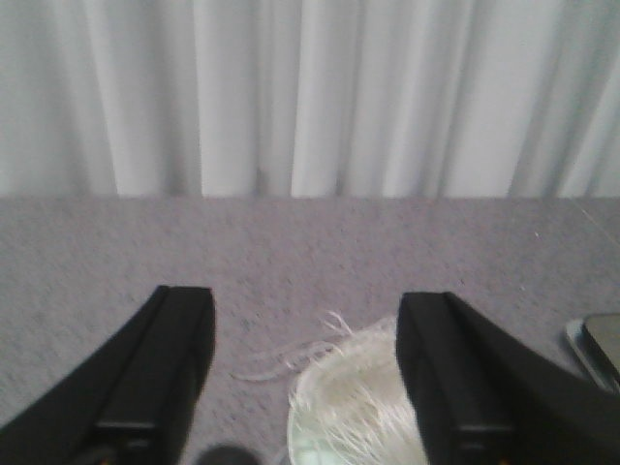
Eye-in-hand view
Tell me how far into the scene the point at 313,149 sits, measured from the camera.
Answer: approximately 64.0 centimetres
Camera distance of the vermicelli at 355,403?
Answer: approximately 30.9 centimetres
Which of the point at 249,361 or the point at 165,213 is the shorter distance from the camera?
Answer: the point at 249,361
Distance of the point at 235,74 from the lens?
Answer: approximately 58.9 centimetres
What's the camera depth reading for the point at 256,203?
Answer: approximately 65.6 centimetres
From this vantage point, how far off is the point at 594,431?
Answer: approximately 6.3 centimetres
